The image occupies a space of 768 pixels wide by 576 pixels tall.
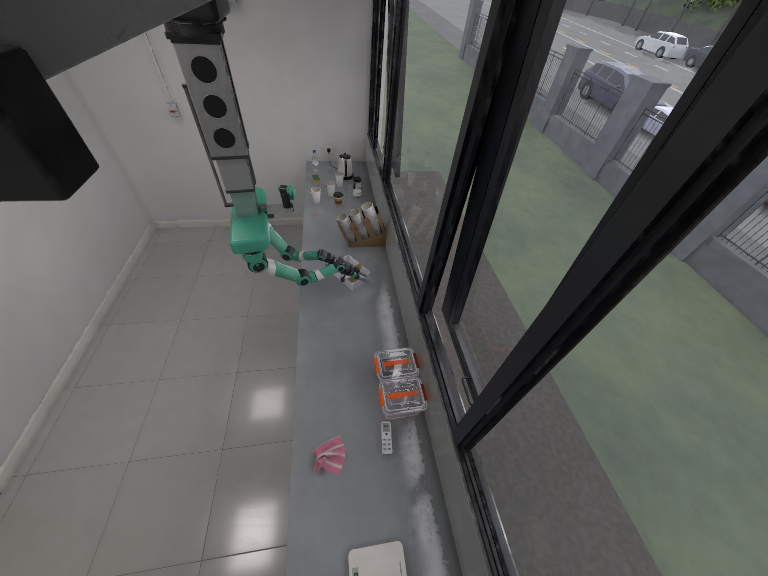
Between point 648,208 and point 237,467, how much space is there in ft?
8.475

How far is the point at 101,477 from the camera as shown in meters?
2.022

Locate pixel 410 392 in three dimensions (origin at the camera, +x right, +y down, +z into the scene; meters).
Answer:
(0.134, 0.530, 1.542)

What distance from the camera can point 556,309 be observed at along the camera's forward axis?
61.7 cm

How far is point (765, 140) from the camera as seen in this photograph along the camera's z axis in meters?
0.327

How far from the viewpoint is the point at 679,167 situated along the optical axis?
386 mm

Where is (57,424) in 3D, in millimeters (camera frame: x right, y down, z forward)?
(-2380, 995, 2214)

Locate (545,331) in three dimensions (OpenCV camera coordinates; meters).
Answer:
(0.348, 0.094, 0.654)

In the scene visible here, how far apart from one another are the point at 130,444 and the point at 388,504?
201.3cm

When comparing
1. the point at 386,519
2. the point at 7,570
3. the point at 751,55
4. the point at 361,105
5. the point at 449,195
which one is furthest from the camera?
the point at 361,105

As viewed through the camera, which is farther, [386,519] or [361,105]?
[361,105]

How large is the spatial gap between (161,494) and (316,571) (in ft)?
4.809

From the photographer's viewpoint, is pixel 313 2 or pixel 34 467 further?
pixel 313 2

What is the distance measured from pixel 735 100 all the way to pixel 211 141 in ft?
4.936

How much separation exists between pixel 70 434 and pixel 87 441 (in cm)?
14.9

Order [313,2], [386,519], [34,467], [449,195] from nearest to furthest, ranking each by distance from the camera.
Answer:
[449,195], [386,519], [34,467], [313,2]

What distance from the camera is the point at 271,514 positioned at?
1.960 metres

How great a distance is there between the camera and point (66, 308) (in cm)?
247.2

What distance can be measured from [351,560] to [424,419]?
650 mm

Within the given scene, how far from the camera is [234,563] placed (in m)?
1.793

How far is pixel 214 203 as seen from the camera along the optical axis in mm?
3656

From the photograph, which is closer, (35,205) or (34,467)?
(34,467)

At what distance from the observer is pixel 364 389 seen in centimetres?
168.1
